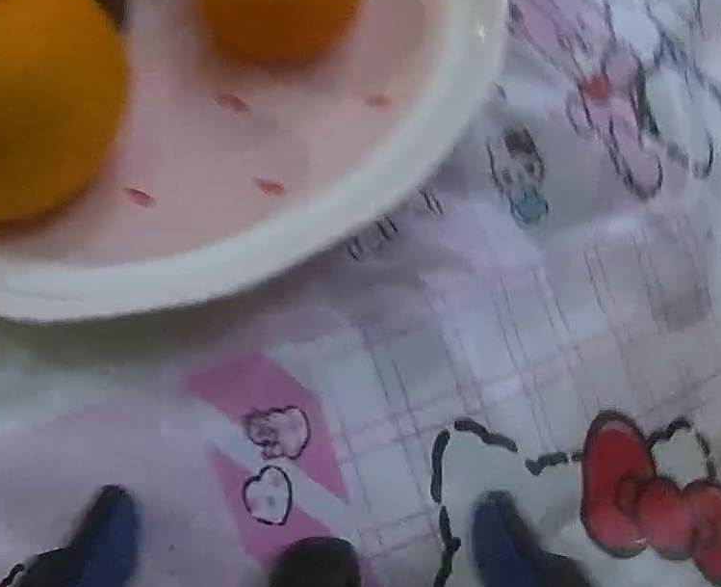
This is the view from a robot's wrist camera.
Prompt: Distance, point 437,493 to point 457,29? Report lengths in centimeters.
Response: About 11.5 centimetres.

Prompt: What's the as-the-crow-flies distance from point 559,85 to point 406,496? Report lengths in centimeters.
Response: 11.7 centimetres or so.

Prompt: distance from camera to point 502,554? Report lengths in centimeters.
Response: 9.9 centimetres.

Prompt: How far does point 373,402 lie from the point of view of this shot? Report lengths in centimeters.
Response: Estimated at 13.2 centimetres.

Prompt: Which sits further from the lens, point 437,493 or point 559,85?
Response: Point 559,85.

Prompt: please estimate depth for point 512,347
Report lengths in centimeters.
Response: Somewhere near 14.0 centimetres.

